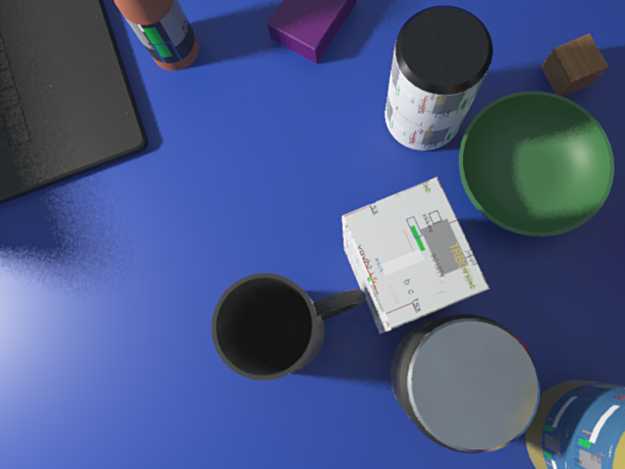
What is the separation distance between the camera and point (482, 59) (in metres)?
0.389

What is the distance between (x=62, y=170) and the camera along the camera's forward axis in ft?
1.677

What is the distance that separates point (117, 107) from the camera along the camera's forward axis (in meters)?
0.519

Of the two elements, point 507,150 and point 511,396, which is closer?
point 511,396

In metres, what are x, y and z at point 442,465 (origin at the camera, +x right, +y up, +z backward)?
(0.102, -0.181, -0.456)

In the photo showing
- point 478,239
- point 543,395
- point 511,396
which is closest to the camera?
point 511,396

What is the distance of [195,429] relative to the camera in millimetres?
474

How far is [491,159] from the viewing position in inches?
19.54

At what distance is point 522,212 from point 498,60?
5.54 inches

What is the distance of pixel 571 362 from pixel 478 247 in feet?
0.380

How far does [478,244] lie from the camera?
487 mm

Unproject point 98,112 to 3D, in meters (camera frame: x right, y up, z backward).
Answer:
(-0.191, 0.109, -0.519)

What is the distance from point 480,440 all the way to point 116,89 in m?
0.414

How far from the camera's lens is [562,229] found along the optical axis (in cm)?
45.2

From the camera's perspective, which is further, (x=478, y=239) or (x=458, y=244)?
(x=478, y=239)

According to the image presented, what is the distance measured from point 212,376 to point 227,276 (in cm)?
8.4

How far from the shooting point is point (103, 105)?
52.0 centimetres

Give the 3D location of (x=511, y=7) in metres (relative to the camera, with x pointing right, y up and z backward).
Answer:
(0.180, 0.205, -0.526)

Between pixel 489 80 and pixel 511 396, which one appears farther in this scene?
pixel 489 80

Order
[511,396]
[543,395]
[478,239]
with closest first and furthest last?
[511,396] < [543,395] < [478,239]

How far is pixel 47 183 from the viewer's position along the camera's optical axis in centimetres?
51.2

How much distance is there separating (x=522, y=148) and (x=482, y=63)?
133 mm

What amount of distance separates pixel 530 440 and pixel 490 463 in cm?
3.7
